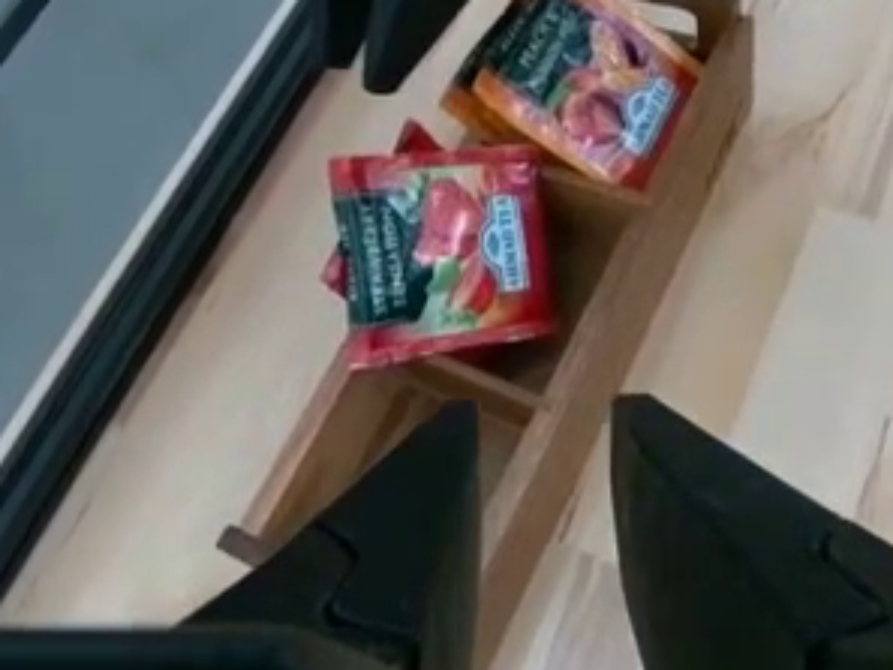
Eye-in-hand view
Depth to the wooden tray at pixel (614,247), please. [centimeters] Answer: 34.1 centimeters
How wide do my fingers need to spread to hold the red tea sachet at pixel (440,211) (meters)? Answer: 0.067 meters
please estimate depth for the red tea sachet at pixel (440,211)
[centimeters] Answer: 31.4 centimeters
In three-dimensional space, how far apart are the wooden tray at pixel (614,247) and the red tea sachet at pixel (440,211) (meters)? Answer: 0.067 meters
